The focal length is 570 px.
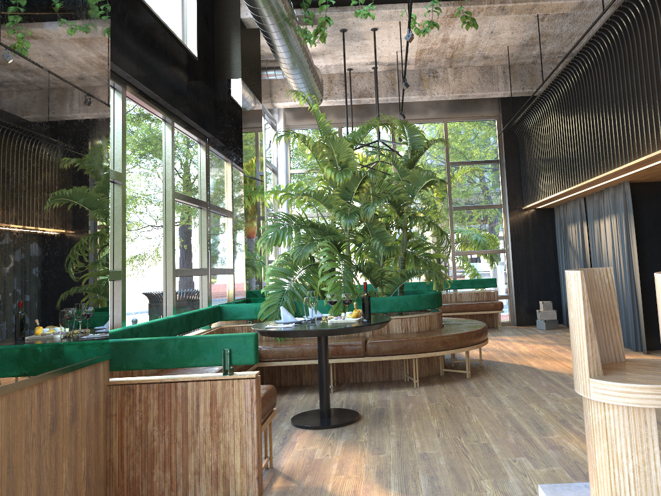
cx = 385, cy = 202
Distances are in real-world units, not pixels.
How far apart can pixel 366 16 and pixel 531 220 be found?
5.71 meters

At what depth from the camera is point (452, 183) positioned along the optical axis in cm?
1043

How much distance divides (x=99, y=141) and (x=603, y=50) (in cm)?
513

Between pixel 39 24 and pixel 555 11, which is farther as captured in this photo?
pixel 555 11

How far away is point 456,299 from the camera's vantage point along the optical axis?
10.0 m

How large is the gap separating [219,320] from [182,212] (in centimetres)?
118

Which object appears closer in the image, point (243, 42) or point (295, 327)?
point (295, 327)

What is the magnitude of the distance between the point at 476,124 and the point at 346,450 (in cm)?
773

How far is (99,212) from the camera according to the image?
3030 millimetres

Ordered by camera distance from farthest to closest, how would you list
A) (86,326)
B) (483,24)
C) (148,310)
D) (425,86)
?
(425,86) → (483,24) → (148,310) → (86,326)

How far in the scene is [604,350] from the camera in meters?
2.44

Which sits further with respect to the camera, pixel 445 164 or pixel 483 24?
pixel 445 164

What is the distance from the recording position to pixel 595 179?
21.7ft

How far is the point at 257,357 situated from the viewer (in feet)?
10.1

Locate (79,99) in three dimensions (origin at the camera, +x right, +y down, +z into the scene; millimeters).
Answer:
(-1537, -518, 2882)

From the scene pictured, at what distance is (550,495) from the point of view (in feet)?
8.18

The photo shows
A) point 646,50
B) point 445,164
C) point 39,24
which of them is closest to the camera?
point 39,24

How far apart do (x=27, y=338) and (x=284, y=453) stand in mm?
1884

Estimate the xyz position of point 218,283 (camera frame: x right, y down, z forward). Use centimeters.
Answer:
(-175, 86, 604)

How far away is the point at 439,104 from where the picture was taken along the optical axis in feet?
34.4

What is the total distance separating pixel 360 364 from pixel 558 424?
2.33m

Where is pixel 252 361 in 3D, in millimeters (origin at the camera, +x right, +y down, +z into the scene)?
(-704, 848, 3053)

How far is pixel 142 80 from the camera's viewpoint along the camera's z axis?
4375mm
